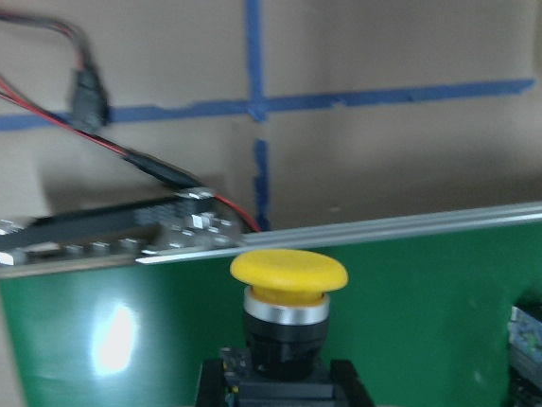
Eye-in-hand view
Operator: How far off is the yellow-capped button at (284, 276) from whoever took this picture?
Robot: 14.3 cm.
